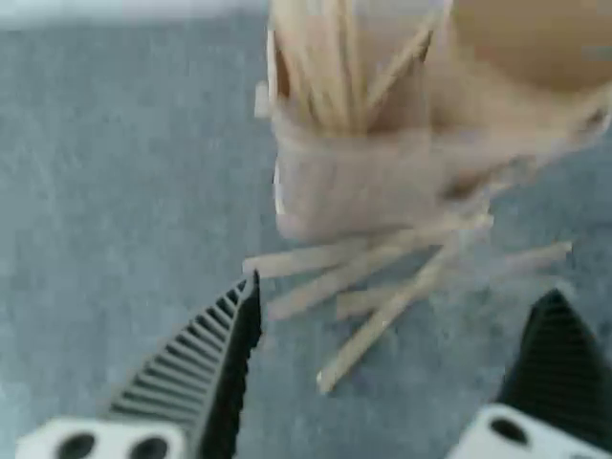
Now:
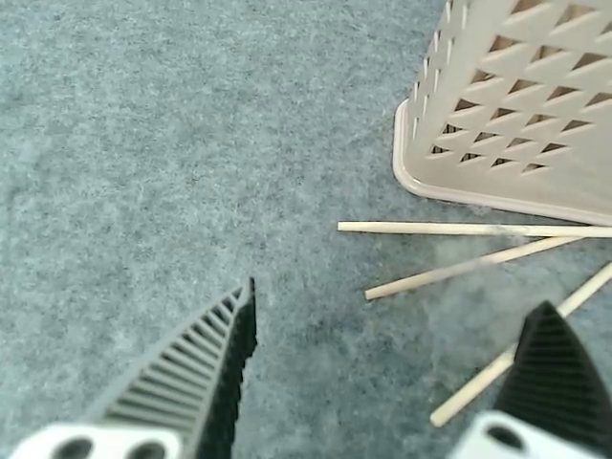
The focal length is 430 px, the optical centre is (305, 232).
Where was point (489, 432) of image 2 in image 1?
on the gripper
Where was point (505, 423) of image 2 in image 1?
on the gripper
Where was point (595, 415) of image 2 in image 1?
on the gripper
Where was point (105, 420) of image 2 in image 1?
on the gripper
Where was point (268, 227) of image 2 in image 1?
hidden
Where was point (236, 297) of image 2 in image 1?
on the gripper
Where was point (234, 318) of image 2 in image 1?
on the gripper
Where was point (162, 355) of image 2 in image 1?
on the gripper
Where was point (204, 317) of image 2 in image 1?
on the gripper
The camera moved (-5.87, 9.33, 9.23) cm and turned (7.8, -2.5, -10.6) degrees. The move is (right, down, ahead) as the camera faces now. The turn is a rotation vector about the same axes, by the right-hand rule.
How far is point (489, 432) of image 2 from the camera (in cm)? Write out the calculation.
Match in image 1: it moves with the camera, so can't triangulate
Estimated depth ≈ 7.2 cm
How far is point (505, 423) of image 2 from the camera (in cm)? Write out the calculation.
Match in image 1: it moves with the camera, so can't triangulate
Estimated depth ≈ 7.3 cm
